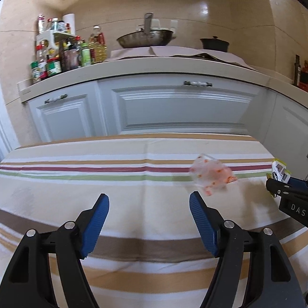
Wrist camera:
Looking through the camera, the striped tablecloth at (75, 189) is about 0.198 metres away.
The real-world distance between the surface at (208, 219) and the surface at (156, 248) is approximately 0.084 metres.
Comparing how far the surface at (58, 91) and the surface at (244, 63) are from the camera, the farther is the surface at (244, 63).
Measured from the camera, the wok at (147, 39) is 0.539 metres away.
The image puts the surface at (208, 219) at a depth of 0.081 metres.
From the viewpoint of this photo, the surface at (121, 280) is 0.100 metres away.
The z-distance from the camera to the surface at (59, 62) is 0.457 metres.
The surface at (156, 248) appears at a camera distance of 0.131 metres.
